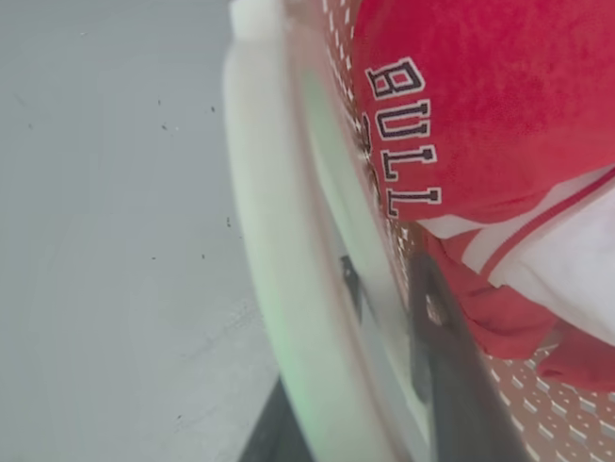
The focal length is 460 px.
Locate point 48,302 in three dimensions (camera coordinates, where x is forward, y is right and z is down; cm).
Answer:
(28.0, -14.0, 3.9)

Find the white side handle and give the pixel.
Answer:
(267,222)

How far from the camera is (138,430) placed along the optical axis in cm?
28.2

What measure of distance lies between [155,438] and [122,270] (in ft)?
0.32

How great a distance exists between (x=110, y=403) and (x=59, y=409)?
29 millimetres

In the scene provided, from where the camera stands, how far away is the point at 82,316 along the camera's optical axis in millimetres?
279

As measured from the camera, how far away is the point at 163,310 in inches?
10.77

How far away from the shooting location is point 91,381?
11.10 inches

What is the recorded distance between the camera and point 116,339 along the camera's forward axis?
27.8 centimetres

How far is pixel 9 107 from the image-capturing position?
10.59 inches

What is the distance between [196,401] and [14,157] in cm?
16.2

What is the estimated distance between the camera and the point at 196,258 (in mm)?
267

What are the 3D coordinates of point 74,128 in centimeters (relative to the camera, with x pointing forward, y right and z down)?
(26.6, -11.9, -5.3)

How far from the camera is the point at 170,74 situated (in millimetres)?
256
